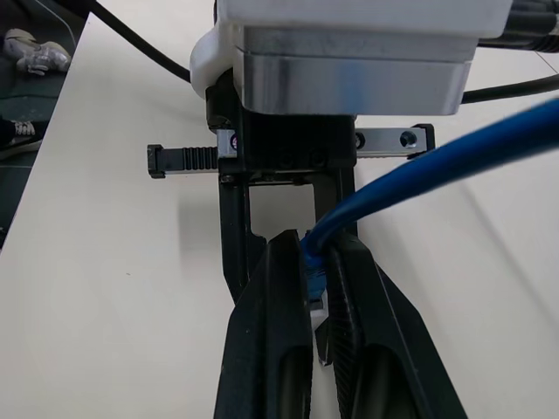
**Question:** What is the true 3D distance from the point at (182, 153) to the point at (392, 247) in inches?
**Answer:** approx. 4.3 inches

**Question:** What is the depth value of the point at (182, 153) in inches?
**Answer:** approx. 5.1 inches

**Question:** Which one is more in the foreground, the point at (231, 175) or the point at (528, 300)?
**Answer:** the point at (231, 175)

